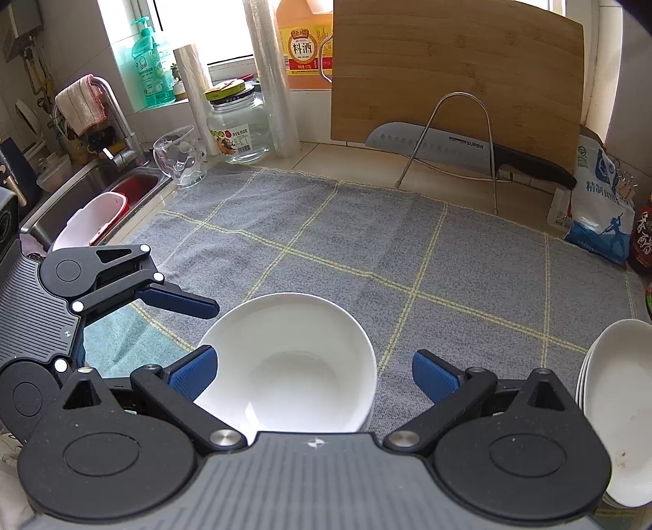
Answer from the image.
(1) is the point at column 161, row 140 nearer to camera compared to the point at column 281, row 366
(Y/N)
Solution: N.
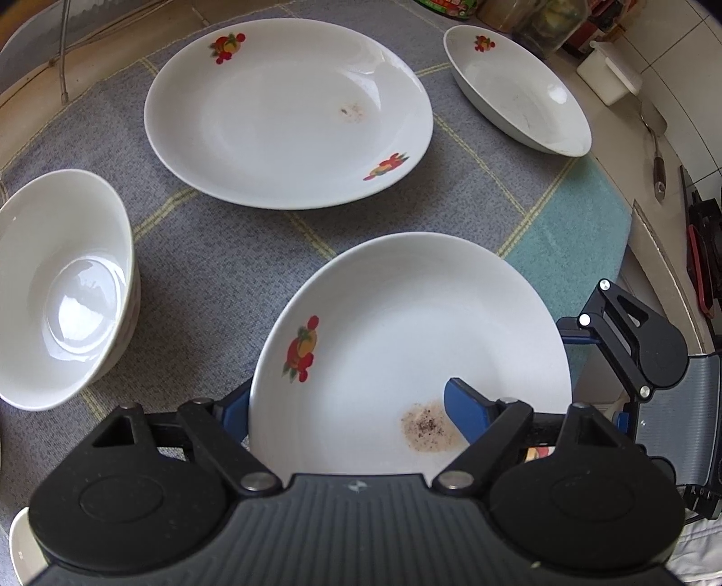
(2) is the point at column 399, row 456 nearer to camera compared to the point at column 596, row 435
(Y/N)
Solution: N.
